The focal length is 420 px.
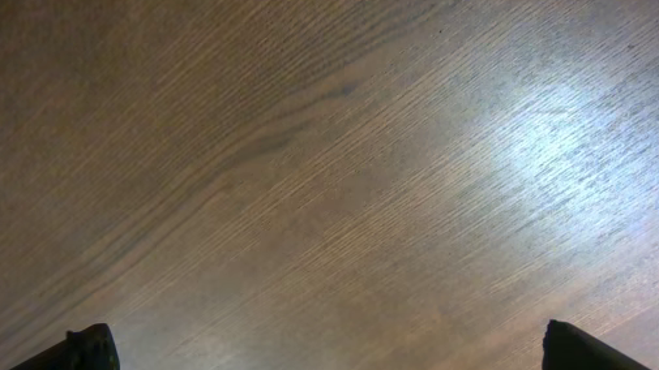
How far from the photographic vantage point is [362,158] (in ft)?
0.869

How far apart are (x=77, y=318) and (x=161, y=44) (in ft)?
0.680

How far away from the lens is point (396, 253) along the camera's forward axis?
29.6 centimetres

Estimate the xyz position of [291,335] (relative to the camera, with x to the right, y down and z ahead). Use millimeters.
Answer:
(-29, 114, 318)

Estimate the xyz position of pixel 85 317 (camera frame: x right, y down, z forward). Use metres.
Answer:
(-0.176, 0.096, 0.298)

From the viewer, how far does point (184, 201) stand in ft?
0.876

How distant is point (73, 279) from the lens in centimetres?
28.4

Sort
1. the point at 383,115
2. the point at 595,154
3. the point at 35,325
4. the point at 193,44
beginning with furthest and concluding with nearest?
the point at 35,325, the point at 595,154, the point at 383,115, the point at 193,44

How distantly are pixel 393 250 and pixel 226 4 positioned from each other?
18.6 cm

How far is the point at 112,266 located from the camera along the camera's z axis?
0.283 metres

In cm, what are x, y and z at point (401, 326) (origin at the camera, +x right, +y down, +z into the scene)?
(5.5, 10.8, 32.3)

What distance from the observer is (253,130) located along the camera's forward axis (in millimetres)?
252

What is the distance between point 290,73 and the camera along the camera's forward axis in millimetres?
241

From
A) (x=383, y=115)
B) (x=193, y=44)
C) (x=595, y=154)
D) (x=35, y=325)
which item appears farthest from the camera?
(x=35, y=325)

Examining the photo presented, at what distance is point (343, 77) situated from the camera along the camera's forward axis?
0.799 ft

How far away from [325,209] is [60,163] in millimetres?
165

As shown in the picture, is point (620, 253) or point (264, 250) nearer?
point (264, 250)

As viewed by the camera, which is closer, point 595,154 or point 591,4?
point 591,4

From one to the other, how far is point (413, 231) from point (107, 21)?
0.726ft

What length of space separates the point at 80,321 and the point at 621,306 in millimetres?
411

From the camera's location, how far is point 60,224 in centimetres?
26.7

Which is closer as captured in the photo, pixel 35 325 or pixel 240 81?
pixel 240 81

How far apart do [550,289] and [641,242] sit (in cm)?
7.1
